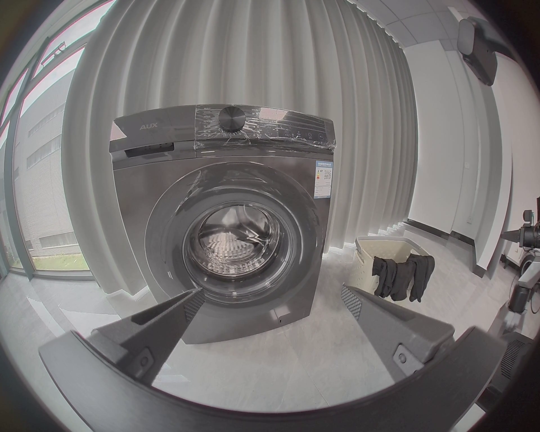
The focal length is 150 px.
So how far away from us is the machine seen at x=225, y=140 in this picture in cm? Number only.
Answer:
29.0
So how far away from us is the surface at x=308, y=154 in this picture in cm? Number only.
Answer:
36.8
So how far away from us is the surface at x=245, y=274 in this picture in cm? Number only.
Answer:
49.9
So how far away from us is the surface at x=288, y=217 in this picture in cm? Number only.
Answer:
38.2
